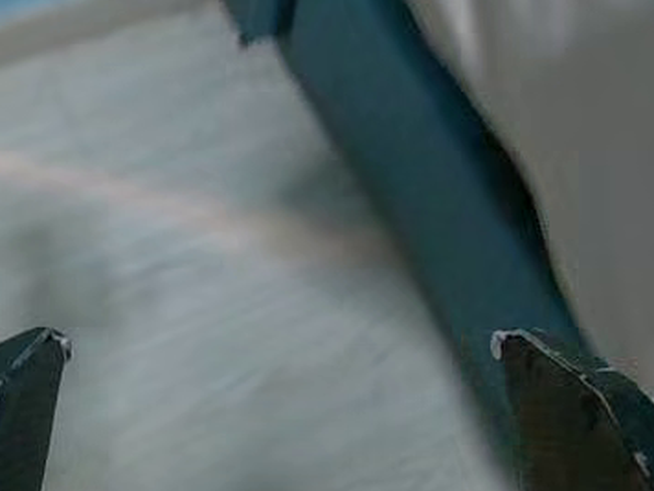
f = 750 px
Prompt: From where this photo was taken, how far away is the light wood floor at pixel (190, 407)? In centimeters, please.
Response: 75.2 centimeters

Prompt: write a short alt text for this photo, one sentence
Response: a blurry close-up from a gripper camera showing two dark fingertips over a pale streaky surface, with a dark teal strip running diagonally.

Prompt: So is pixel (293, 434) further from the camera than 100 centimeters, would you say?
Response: nope

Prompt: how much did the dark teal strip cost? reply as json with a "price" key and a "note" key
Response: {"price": null, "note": "can't tell the price from a photo"}

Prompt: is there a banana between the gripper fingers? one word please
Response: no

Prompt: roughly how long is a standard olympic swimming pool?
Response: an olympic swimming pool is 50 metres long.

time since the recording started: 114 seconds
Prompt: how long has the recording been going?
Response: 114 seconds

